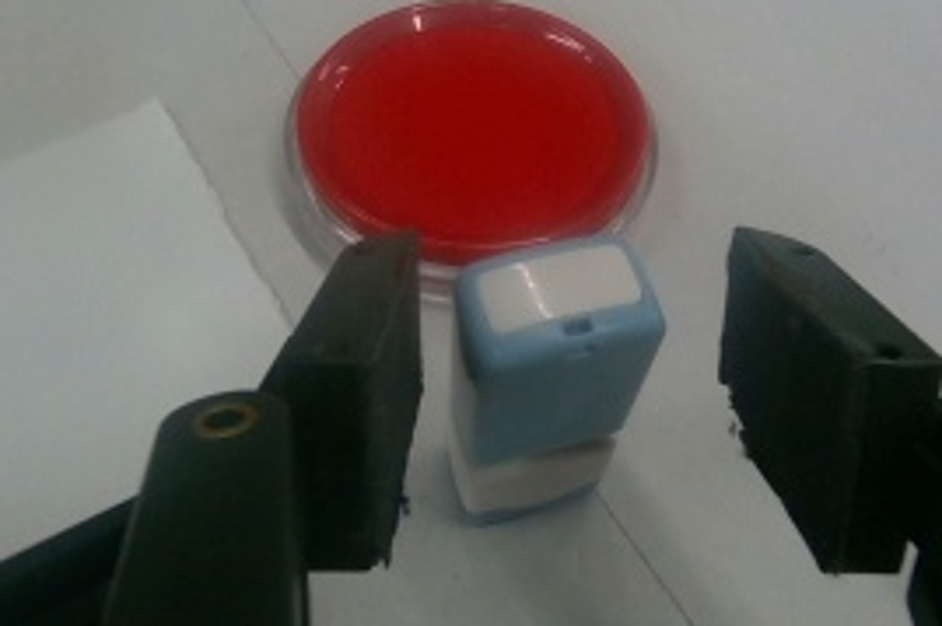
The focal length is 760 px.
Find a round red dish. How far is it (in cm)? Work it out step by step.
Location: (474, 124)
Edges: (301, 166), (635, 89)
Apparent span = √((635 - 301)² + (166 - 89)²) = 343 px
Real span ≈ 7.4 cm
Distance from the camera = focal length · real span / apparent span = 760 · 7.4 / 343 = 16.4 cm
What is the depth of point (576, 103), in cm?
17.0
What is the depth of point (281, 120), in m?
0.180
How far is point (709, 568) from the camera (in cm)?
12.7
